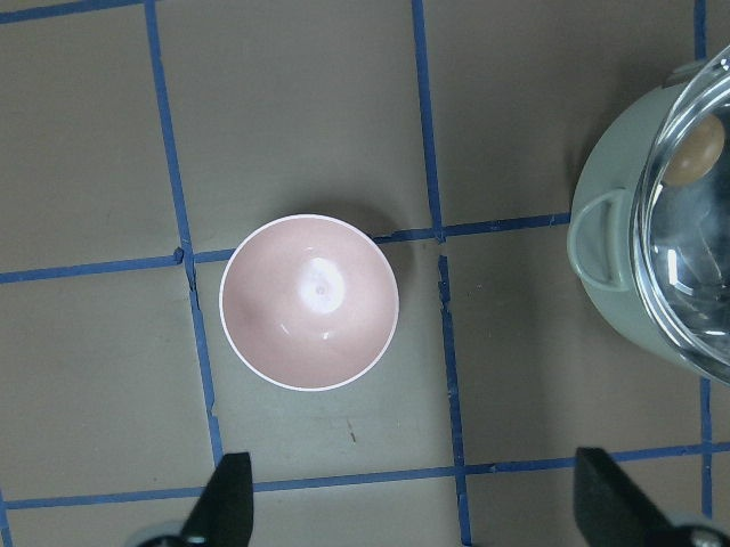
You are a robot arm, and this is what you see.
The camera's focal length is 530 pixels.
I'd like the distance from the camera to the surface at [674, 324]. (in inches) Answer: Approx. 14.5 inches.
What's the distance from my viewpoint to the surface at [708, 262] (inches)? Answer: Approx. 17.5 inches.
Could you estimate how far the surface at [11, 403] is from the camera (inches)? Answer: Approx. 20.9 inches.
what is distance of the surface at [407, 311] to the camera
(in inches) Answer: Approx. 19.8 inches.
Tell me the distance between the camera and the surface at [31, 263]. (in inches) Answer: Approx. 20.1 inches.
